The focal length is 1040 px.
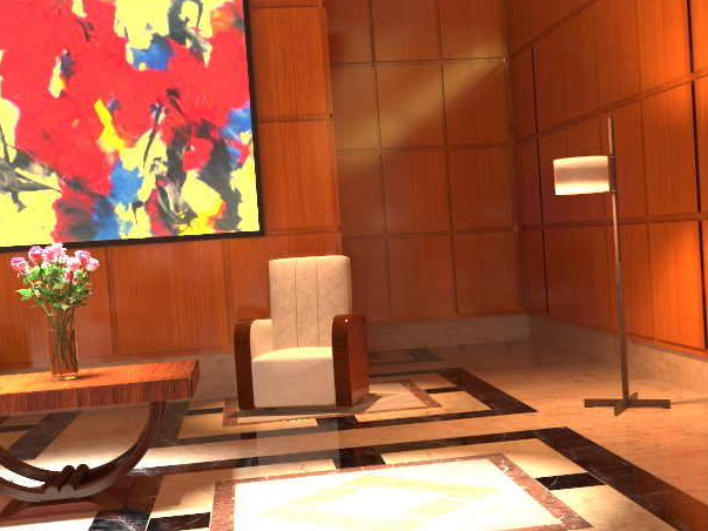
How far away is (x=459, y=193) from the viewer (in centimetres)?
978

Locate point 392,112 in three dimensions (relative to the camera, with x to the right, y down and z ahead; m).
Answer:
(0.36, -1.43, 9.71)

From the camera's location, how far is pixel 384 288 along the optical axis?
383 inches

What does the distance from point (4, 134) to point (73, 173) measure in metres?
0.51

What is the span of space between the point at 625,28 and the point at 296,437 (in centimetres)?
348

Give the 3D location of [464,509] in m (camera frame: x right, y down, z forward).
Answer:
(0.42, 0.94, 3.97)

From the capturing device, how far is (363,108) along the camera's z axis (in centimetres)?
968

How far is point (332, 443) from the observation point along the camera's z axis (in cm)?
548

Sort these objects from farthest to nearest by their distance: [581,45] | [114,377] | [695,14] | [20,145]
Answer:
[581,45], [20,145], [695,14], [114,377]

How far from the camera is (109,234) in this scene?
7253mm

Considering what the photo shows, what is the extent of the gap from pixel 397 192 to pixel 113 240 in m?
3.25

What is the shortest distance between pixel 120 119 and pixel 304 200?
1.37 meters

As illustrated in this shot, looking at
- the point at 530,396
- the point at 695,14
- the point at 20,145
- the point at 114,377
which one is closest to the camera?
the point at 114,377

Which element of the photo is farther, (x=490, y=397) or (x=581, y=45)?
(x=581, y=45)

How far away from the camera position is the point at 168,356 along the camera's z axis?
739 cm

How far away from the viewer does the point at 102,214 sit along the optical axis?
725cm

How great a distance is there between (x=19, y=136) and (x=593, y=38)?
160 inches

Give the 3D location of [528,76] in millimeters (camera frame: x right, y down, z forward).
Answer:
(1557, -1676, 9204)

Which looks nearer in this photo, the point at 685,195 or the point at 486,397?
the point at 685,195

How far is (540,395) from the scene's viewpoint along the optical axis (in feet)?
21.4

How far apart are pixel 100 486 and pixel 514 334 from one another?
6068 mm

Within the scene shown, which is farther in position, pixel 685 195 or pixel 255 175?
pixel 255 175

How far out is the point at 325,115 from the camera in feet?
24.5
